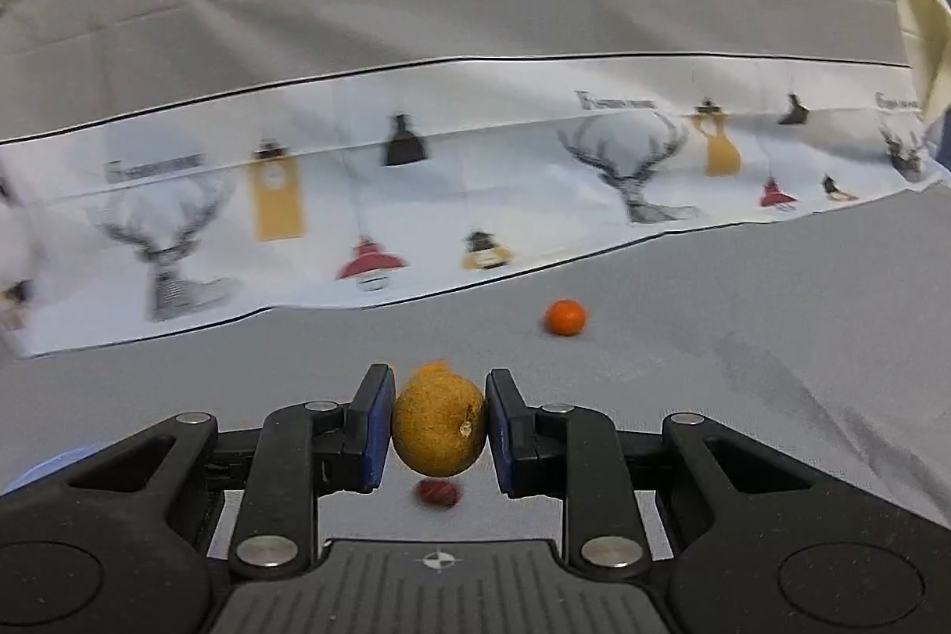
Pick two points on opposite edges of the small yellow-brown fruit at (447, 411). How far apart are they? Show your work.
Real size ≈ 2.4 cm
Opposite edges: (408, 467), (470, 381)
Apparent size = √((470 − 408)² + (467 − 381)²) = 106 px
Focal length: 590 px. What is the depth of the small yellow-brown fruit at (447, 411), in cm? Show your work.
Depth = focal length × real size ÷ apparent size = 590 × 2.4 ÷ 106 = 13.4 cm
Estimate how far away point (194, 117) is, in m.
0.670
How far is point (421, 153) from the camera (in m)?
0.712
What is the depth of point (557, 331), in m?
0.550
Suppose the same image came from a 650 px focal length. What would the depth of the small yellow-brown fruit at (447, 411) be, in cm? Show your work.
Depth = focal length × real size ÷ apparent size = 650 × 2.4 ÷ 106 = 14.7 cm
